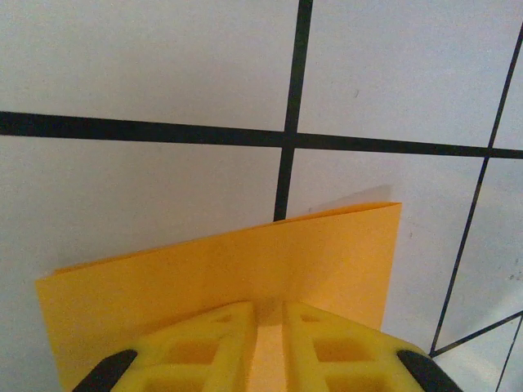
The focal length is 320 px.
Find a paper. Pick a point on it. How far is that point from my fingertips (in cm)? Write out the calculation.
Where the fingertips would meet: at (264, 315), depth ≈ 9.4 cm
Paper: at (325, 260), depth ≈ 9.9 cm
Ahead = object depth - fingertip depth = 9.9 - 9.4 = 0.5 cm
Right of the fingertips ≈ 1.9 cm
Down from the fingertips ≈ -1.5 cm
Total distance = √(ahead² + right² + down²) = √(0.5² + 1.9² + (-1.5)²) = 2.5 cm
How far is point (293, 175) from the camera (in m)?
0.086
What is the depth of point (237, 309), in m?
0.082
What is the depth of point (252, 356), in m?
0.088
